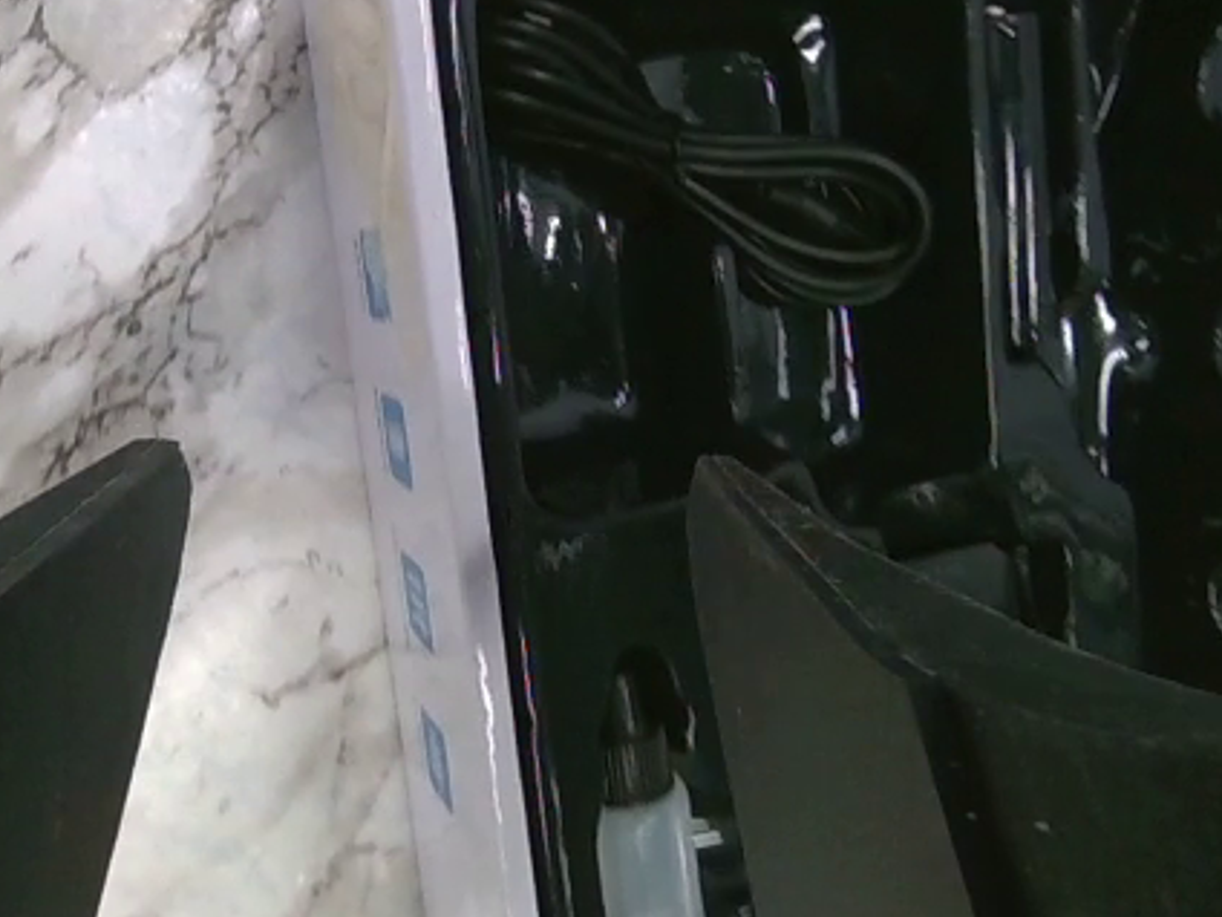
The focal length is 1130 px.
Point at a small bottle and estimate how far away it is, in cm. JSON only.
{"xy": [644, 834], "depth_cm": 19.6}
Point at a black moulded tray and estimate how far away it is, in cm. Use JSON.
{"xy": [1122, 393], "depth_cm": 25.3}
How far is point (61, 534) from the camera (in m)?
0.11
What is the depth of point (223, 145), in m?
0.21
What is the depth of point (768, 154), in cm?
21.2
